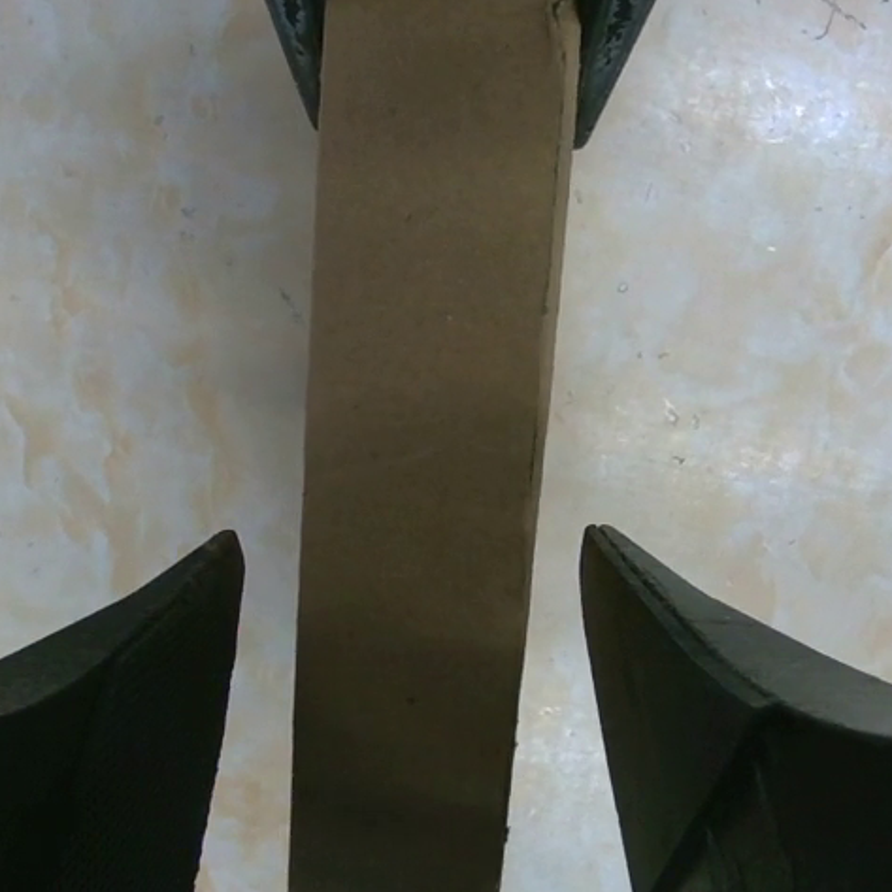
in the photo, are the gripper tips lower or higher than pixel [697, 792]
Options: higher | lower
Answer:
higher
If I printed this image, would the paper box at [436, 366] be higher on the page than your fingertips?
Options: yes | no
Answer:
yes
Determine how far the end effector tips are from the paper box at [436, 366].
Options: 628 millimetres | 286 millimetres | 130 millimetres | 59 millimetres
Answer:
59 millimetres
